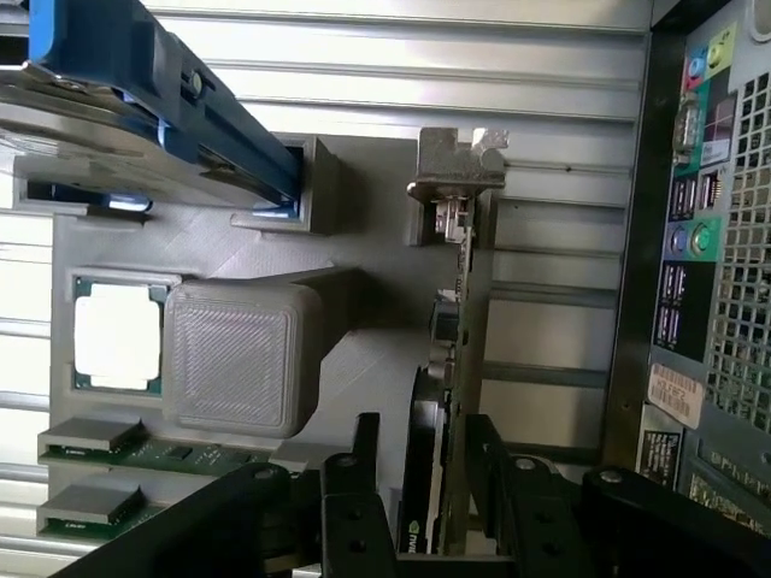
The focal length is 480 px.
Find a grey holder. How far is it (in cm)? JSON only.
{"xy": [242, 349], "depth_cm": 8.6}
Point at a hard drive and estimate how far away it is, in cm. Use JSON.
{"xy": [158, 108], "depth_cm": 8.5}
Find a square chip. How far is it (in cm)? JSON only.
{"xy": [117, 341], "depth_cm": 22.0}
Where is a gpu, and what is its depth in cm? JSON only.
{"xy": [464, 313], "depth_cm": 15.3}
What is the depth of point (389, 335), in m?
0.23
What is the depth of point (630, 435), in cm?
21.2
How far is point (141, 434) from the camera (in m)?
0.24
